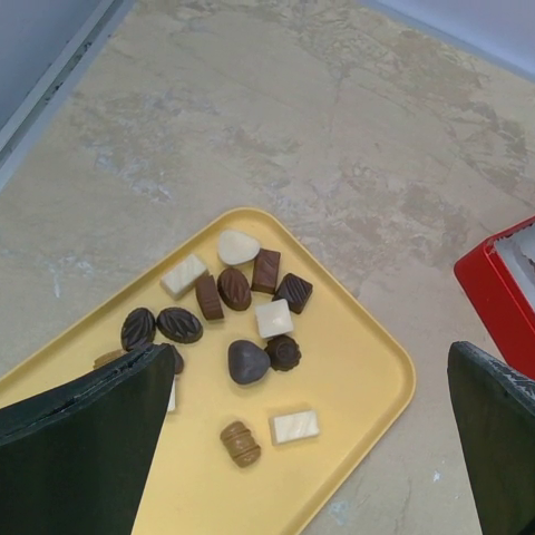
If the frame stays fixed, which way must the picture move to put the chocolate located at 177,322 in the centre, left or right?
A: right
B: left
=> A
If you stood in front of the camera, facing it, which way, left or right, would you turn your head to look straight at the yellow tray located at 351,381?
A: left
B: right
=> A
Starting at the middle of the photo, does the path to the yellow tray located at 351,381 head towards or away from the left border?
A: towards
B: away from
=> B
If air were blown at the red box located at 508,317 from the photo's middle outward, which way would the red box located at 508,317 be pushed, left or right?
A: right
B: left
=> A
Which side border of the image, left or right, has more space between it and the chocolate located at 177,322?
A: right
B: left
=> A
In normalised coordinates running from -1 at the left edge to +1 at the right edge, is the red box located at 508,317's horizontal coordinate positive or negative?
A: positive
B: negative
=> A
